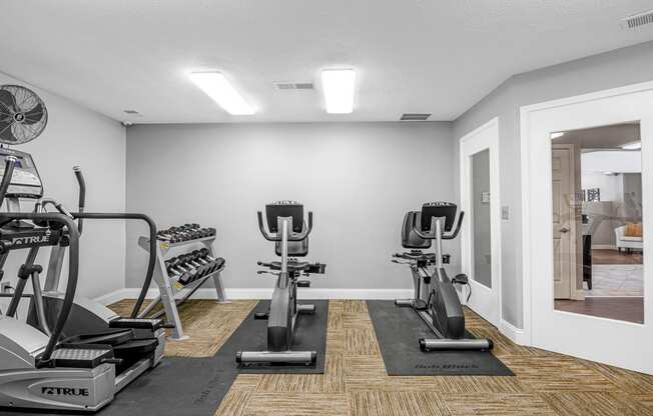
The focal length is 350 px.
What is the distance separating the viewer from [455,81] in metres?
3.55

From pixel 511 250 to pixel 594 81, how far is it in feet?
5.43

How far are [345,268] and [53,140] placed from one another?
388 cm

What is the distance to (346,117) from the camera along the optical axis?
15.8 feet

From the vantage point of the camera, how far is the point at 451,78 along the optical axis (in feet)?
11.4

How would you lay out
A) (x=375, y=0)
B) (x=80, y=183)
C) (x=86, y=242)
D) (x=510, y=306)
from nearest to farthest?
(x=375, y=0)
(x=80, y=183)
(x=510, y=306)
(x=86, y=242)

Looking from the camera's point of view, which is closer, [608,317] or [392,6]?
[392,6]

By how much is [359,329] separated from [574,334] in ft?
6.51

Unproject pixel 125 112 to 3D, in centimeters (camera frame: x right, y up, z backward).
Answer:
(-262, 125, -455)

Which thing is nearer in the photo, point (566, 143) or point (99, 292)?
point (566, 143)

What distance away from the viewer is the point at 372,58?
2.97m

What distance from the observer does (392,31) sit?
2535mm

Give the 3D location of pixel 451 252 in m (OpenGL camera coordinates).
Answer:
(1.81, -0.65, -5.07)

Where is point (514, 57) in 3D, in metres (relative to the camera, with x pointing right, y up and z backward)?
(1.62, 1.30, -3.01)

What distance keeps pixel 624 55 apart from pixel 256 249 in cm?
451

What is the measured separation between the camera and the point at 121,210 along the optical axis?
506 centimetres

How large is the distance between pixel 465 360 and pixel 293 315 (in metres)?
1.87

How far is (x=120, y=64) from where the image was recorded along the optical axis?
309 cm

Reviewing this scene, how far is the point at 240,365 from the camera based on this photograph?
2916 millimetres

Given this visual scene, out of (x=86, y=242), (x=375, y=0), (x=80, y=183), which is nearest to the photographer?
(x=375, y=0)

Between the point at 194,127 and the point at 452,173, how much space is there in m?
3.83

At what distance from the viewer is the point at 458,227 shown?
343 cm

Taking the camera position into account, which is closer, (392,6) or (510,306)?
(392,6)
